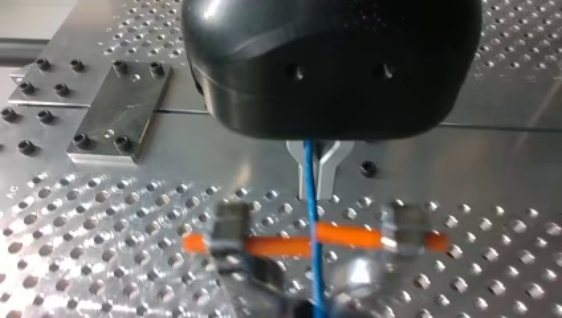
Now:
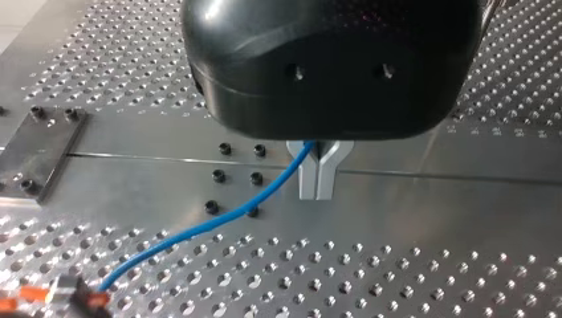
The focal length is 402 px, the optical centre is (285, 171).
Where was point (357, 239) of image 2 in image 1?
[493, 199]
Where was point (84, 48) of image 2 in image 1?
[158, 1]
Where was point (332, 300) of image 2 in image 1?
[475, 266]
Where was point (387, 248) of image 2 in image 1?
[530, 209]
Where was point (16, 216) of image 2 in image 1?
[112, 175]
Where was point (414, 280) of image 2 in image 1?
out of view
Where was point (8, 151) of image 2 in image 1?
[94, 108]
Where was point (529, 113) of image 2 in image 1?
out of view
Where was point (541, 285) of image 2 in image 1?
out of view
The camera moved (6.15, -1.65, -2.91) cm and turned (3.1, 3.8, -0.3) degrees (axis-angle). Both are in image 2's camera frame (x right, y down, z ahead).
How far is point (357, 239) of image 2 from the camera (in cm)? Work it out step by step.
In image 1: (493, 199)
Lens distortion: small
Without the rotation = (493, 199) rotated by (-3.1, -3.8, 0.3) degrees = (461, 221)
Disparity in x = 461 - 357 = 104 px
Pixels from centre = 461 - 285 = 176 px
Depth = (focal length * move right - pixels from centre * move ahead) / disparity = (402 * 6.15 - 176 * (-2.91)) / 104 = (2472.3 - (-512.16)) / 104 = 2984.46 / 104 = 28.7 cm
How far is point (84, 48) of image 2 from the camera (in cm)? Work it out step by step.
In image 1: (158, 1)
Lens distortion: small
Without the rotation = (158, 1) rotated by (-3.1, -3.8, 0.3) degrees = (132, 22)
Disparity in x = 132 - 84 = 48 px
Pixels from centre = 132 - 285 = -153 px
Depth = (focal length * move right - pixels from centre * move ahead) / disparity = (402 * 6.15 - (-153) * (-2.91)) / 48 = (2472.3 - 445.23) / 48 = 2027.07 / 48 = 42.2 cm
